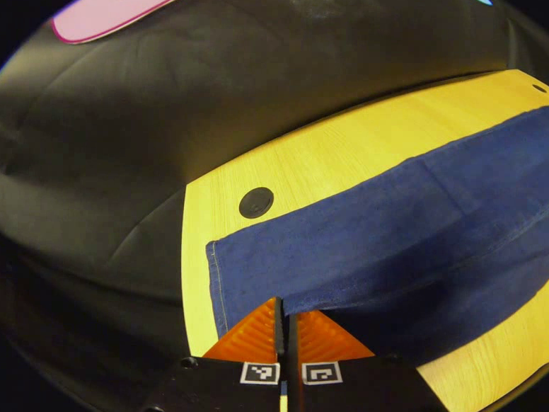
Q: Roughly how far is the surface at (335, 352) from the surface at (278, 335) in the actual scene, in inches? No need to be exact.
A: 1 inch
Q: 4 inches: is the surface at (302, 351) farther than that from the camera?
a) No
b) Yes
A: a
Q: How far does the camera sit from the surface at (278, 335)?
a) 3 inches
b) 2 inches
A: a
Q: what is distance between the surface at (325, 326) and the surface at (302, 351)
a) 4 inches
b) 1 inch
c) 7 inches
d) 2 inches
A: b
Q: Work out how far the surface at (243, 338) is from the camera's viewpoint.
a) 6 inches
b) 3 inches
A: b
Q: depth from camera for the surface at (305, 336)
a) 2 inches
b) 3 inches
c) 6 inches
d) 1 inch
A: b
